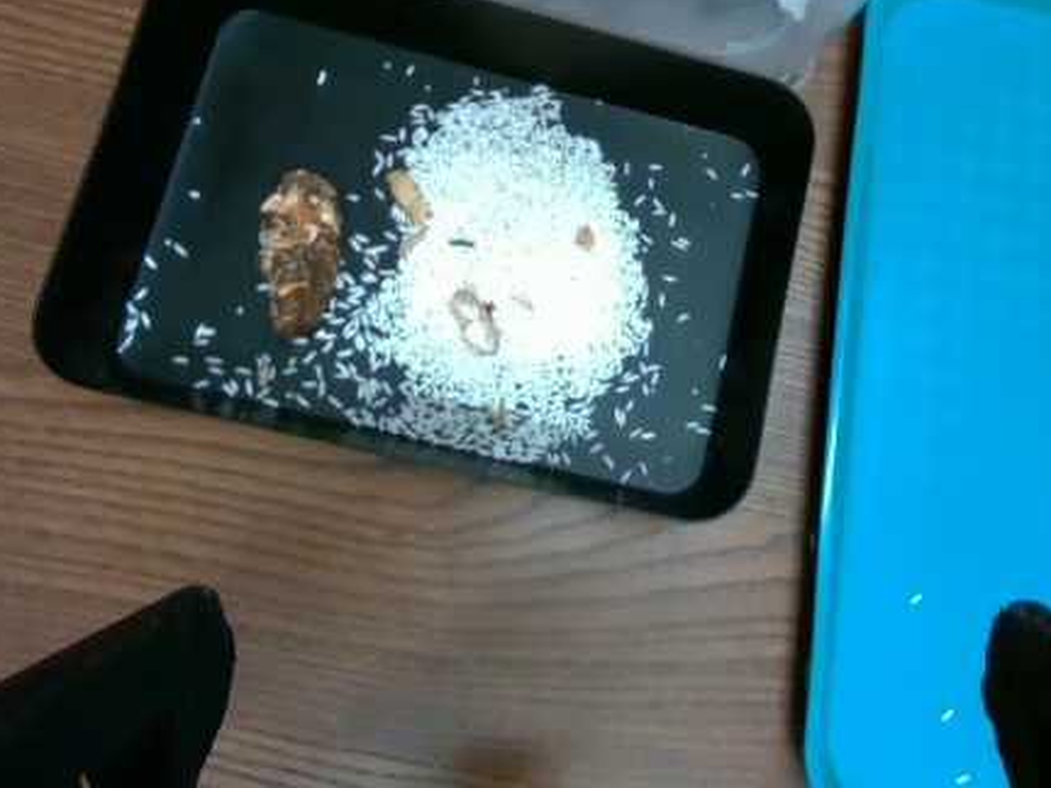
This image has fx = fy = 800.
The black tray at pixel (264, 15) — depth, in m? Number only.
0.343
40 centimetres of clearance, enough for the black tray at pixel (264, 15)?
Yes
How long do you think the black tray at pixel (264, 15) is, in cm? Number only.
27.3
